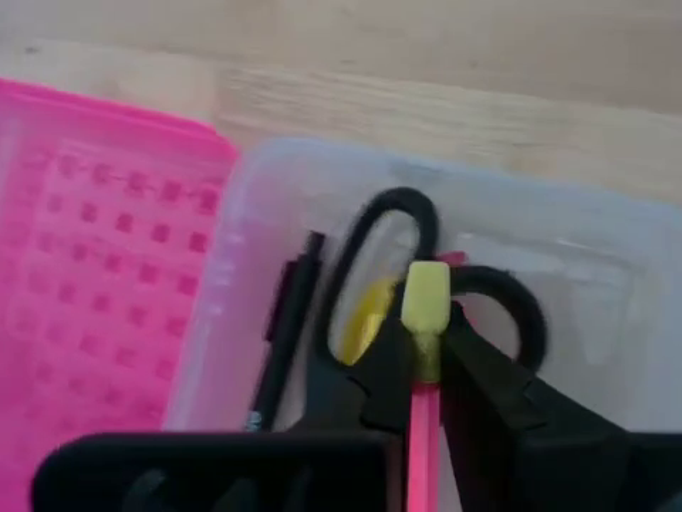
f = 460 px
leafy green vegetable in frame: false
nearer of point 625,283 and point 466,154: point 625,283
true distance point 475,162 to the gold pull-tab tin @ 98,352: no gold pull-tab tin visible
